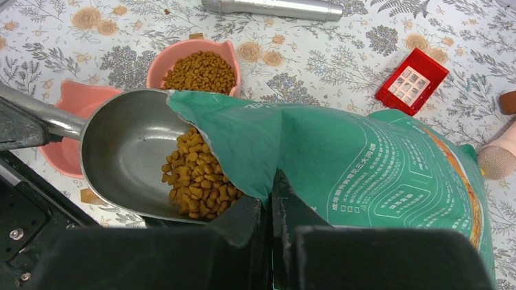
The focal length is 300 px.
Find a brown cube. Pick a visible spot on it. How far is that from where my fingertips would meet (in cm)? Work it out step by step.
Where the fingertips would meet: pixel (270, 176), depth ≈ 14.9 cm
Brown cube: pixel (512, 101), depth ≈ 45.9 cm
Ahead = object depth − fingertip depth = 45.9 − 14.9 = 31.0 cm
Right of the fingertips ≈ 37.4 cm
Down from the fingertips ≈ -7.8 cm
Distance = √(ahead² + right² + down²) = √(31.0² + 37.4² + (-7.8)²) = 49.2 cm
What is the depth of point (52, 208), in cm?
39.5
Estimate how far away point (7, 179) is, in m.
0.407
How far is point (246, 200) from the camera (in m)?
0.102
